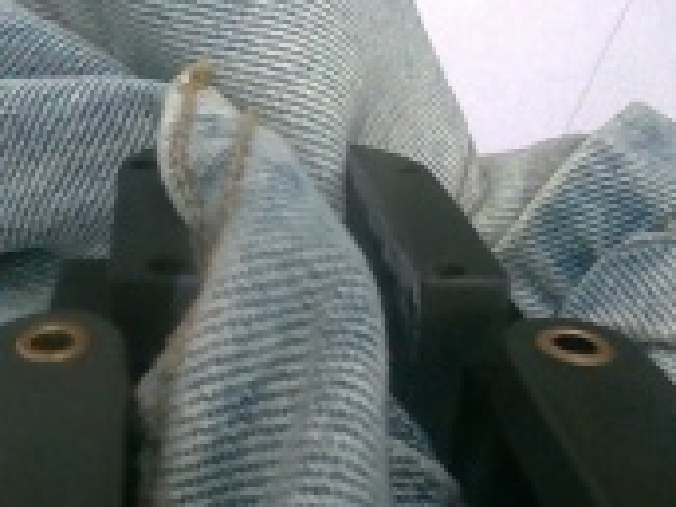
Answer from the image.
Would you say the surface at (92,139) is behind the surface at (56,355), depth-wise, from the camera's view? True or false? true
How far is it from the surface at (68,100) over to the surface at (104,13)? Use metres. 0.031
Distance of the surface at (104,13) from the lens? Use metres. 0.129
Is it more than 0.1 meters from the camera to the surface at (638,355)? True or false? false
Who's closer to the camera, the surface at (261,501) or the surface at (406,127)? surface at (261,501)
